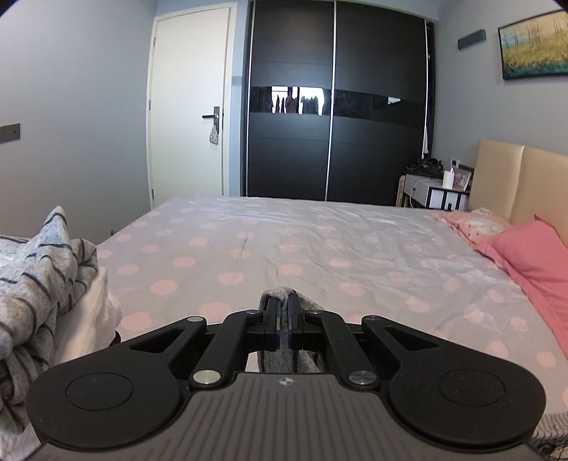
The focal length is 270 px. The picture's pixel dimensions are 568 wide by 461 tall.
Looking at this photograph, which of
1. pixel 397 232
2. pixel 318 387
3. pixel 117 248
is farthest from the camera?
pixel 397 232

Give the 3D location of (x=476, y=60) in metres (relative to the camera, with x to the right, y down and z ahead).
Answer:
(1.419, -1.312, 1.248)

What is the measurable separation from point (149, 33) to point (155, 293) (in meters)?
2.55

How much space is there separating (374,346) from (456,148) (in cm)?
230.2

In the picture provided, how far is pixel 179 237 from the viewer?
0.93 meters

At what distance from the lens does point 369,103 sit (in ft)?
6.74

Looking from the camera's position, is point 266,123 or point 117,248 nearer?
point 117,248

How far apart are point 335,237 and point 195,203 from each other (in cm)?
76.6

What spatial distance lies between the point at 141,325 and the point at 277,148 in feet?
6.71

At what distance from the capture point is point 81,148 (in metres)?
1.36

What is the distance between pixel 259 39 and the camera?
74.14 inches

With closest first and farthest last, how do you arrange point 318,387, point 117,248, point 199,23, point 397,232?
point 318,387 → point 117,248 → point 397,232 → point 199,23

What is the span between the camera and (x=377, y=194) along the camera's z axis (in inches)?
91.95

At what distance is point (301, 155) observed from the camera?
227.7 cm

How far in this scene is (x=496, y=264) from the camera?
0.81 metres

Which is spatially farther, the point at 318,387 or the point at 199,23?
the point at 199,23

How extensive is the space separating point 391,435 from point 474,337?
631 mm

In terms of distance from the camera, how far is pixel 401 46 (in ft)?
5.93

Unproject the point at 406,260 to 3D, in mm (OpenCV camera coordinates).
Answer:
(412, 80, 839)

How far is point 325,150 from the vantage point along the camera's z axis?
224.4 centimetres

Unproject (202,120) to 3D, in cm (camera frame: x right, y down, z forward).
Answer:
(-74.0, -103.8, 212.3)

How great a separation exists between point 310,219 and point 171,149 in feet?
5.74

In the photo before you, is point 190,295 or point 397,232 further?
point 397,232
